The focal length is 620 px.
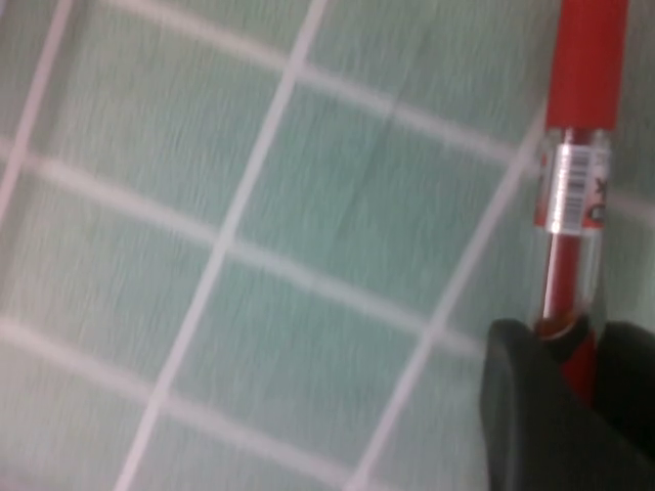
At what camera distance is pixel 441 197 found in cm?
13.2

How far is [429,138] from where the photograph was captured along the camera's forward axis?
0.429 ft

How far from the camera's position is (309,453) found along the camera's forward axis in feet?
0.478

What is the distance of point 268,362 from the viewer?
5.65 inches

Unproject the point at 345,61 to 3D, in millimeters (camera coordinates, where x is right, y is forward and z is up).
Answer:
(6, 131, 40)

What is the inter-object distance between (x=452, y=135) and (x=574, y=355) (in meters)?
0.051

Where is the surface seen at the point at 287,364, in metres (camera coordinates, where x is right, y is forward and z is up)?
(-0.007, 0.143, -0.026)

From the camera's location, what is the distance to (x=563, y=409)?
79 millimetres

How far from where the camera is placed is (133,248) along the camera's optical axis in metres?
0.144

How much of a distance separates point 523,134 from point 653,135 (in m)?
0.025

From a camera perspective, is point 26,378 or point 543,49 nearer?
point 543,49

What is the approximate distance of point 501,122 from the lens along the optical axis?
12.8 centimetres

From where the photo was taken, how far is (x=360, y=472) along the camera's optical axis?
145 mm

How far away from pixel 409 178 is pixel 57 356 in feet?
0.309

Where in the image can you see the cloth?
(257, 257)

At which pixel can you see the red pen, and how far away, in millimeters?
[575,184], 111 millimeters

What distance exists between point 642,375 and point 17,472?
14.4 centimetres
